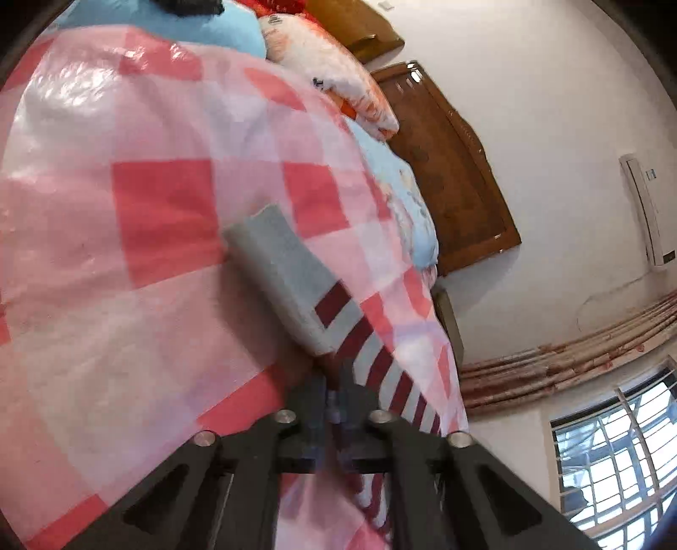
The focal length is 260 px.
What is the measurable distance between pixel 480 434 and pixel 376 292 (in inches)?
54.59

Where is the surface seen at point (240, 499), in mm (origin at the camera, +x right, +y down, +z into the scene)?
(-22, 47, 43)

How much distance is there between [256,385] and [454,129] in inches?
66.90

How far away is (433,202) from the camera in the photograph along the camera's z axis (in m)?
1.37

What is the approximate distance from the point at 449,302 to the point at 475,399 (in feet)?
2.11

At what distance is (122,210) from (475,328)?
5.901ft

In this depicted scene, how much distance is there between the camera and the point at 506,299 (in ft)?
4.59

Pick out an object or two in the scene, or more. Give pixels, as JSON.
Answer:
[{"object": "window", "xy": [609, 456]}]

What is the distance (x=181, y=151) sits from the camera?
0.08 m

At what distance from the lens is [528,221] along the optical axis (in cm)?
122.0

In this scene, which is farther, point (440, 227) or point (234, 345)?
point (440, 227)

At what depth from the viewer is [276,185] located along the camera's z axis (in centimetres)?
12.8

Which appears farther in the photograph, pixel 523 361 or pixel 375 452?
pixel 523 361

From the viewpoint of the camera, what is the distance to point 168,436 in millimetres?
60

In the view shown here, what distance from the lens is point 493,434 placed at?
1.04 meters

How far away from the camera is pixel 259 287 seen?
0.10 metres

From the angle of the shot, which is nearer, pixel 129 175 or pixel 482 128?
pixel 129 175

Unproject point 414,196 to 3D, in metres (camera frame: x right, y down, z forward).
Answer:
(0.293, -0.364, 0.886)
